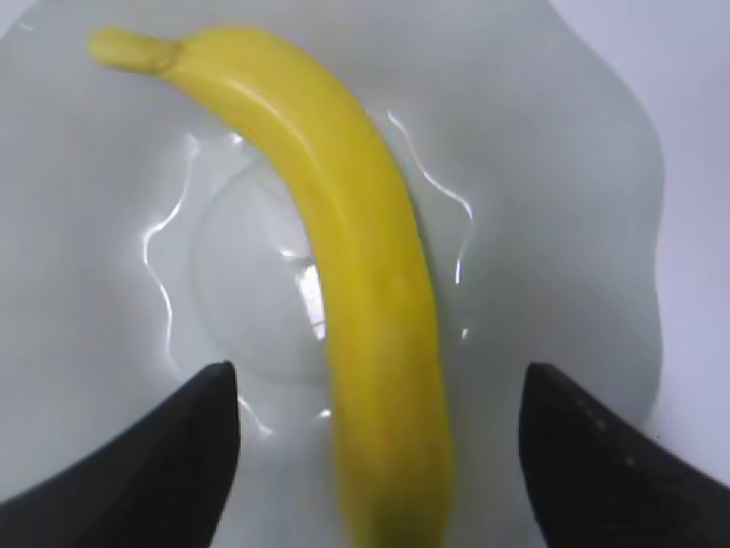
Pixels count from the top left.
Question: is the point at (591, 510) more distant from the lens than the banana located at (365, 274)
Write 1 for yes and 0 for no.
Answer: 0

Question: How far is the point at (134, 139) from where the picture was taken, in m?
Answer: 0.198 m.

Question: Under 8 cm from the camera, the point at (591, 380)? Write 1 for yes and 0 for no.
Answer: 0

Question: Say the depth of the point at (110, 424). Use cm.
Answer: 19.5 cm.

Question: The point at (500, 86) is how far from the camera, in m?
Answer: 0.170 m.

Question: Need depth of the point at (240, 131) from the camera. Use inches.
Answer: 7.2 in.

